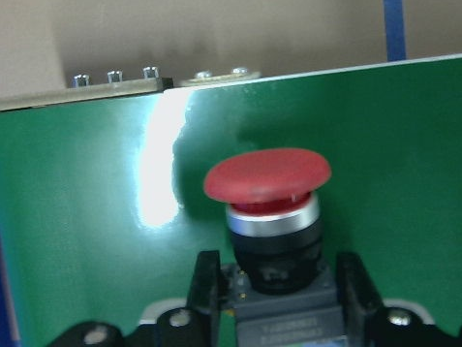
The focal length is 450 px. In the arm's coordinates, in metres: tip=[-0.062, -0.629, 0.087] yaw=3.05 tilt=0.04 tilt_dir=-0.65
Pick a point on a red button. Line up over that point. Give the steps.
Red button: pixel (261, 176)
Where the gripper would land: (284, 276)
Error right in the image ≈ -0.008 m
Error up in the image ≈ 0.040 m
Image right, in the arm's axes = (cos(yaw), sin(yaw)) = (cos(3.05), sin(3.05)) = (-0.996, 0.091)
Image up, in the arm's axes = (-sin(yaw), cos(yaw)) = (-0.091, -0.996)
Move = error right * image right + error up * image up = -0.008 * (-0.996, 0.091) + 0.040 * (-0.091, -0.996) = (0.004, -0.041) m
Target = tip + move = (-0.062, -0.629) + (0.004, -0.041) = (-0.058, -0.670) m
Length of the move = sqrt(0.004^2 + (-0.041)^2) = 0.041 m
Lined up already (within 0.02 m)? 0.041 >= 0.02, so no
